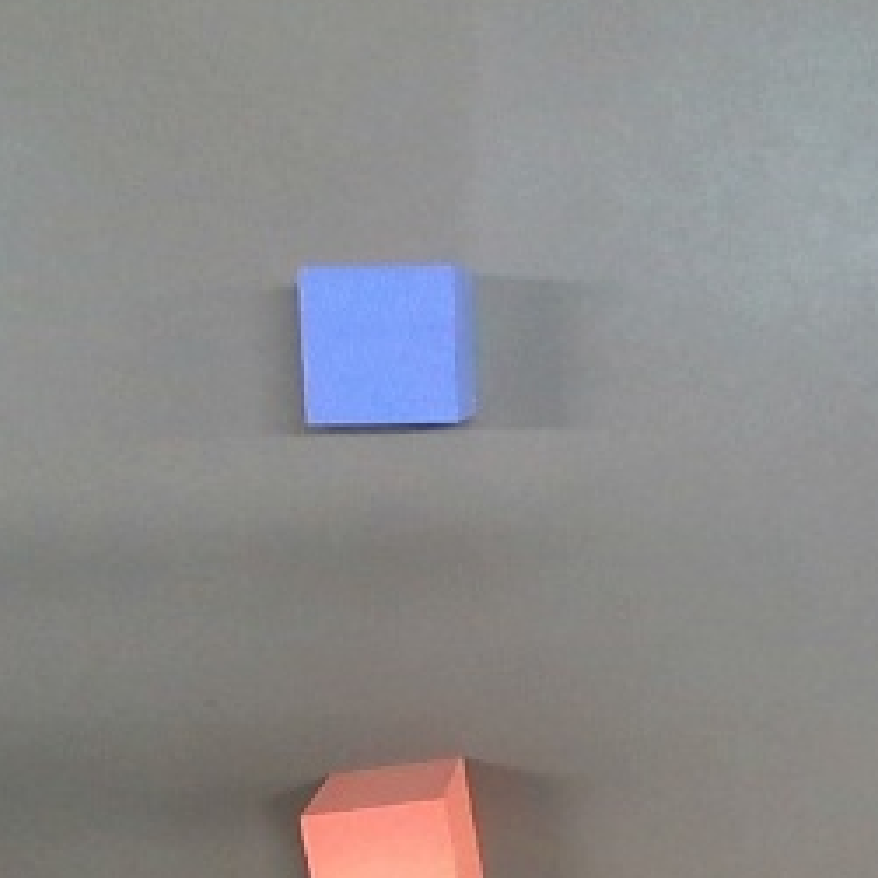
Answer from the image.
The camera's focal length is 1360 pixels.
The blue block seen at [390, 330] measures 0.066 m across.
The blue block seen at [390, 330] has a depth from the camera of 0.520 m.
